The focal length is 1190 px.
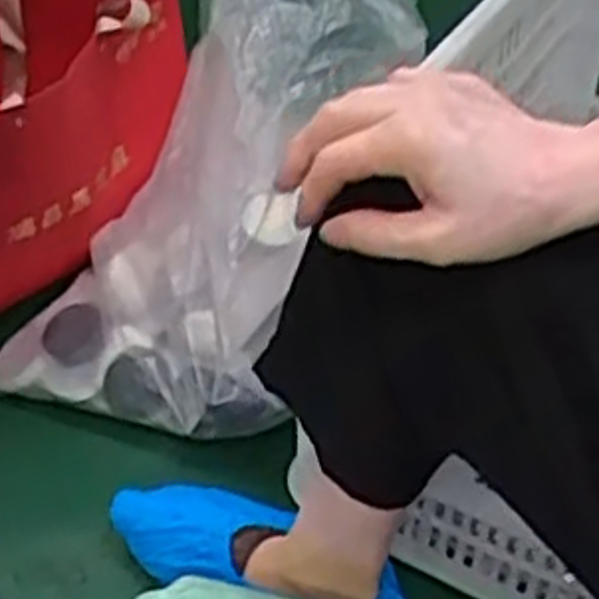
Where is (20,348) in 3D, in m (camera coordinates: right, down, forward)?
(-0.262, 0.045, 1.103)

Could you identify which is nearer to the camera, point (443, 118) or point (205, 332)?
point (443, 118)

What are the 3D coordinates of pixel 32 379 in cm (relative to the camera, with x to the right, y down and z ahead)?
(-24.7, 7.4, 108.6)

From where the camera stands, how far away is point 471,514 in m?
0.930

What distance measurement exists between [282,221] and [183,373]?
0.161m

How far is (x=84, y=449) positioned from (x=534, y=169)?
0.624m

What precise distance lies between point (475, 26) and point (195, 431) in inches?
16.25

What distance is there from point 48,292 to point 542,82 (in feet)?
1.718

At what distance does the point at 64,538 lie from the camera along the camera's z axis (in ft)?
3.257

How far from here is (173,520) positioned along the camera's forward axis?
958 mm

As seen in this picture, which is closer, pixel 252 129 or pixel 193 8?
pixel 252 129

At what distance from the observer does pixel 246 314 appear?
3.378ft

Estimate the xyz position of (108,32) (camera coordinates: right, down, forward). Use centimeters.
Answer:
(-16.4, -22.7, 102.4)

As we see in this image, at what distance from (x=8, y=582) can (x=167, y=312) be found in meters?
0.294

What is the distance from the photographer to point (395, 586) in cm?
90.0

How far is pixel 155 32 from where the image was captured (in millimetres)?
1108

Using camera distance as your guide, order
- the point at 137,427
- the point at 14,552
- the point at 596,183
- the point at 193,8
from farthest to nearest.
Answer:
1. the point at 193,8
2. the point at 137,427
3. the point at 14,552
4. the point at 596,183

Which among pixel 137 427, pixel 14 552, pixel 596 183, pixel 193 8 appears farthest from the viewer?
pixel 193 8

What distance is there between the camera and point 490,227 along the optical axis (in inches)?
21.64

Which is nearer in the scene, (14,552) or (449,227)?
(449,227)

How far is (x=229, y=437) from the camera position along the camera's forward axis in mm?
1047

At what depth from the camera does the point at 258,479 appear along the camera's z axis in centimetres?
105.0

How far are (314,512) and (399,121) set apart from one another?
406 mm
